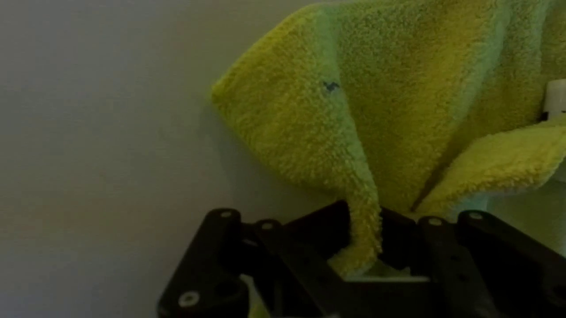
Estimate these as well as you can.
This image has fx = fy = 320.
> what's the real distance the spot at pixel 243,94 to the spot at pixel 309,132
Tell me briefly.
Around 0.033 m, point to point.
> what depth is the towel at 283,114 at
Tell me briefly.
The depth is 0.139 m.
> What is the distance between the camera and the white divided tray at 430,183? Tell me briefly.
I don't see a white divided tray.
